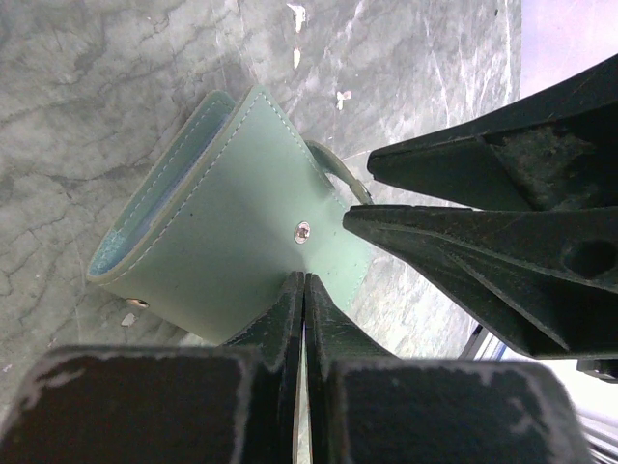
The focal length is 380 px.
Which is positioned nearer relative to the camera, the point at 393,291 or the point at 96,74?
the point at 96,74

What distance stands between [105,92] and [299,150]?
0.210ft

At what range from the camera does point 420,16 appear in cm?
21.4

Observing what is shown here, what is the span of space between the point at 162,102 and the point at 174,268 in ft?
0.172

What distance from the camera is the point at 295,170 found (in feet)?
0.455

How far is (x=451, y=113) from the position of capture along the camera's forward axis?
10.32 inches

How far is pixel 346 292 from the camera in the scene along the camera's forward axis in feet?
0.577

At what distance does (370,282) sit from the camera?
226mm

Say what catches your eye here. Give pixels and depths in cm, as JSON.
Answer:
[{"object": "grey-green card holder", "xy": [227, 226], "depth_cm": 12.0}]

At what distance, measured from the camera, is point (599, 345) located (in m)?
0.098

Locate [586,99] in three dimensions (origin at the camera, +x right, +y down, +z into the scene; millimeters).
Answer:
(70, -34, 93)

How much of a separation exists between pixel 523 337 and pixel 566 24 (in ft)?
1.111

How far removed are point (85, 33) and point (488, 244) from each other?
12.0 centimetres

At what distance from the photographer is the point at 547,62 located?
0.352 m

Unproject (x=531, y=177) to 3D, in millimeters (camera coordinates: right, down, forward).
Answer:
(71, -18, 119)

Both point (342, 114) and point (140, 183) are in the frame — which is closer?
point (140, 183)

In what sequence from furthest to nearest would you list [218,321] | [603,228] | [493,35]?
[493,35], [218,321], [603,228]

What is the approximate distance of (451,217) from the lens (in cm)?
10.6
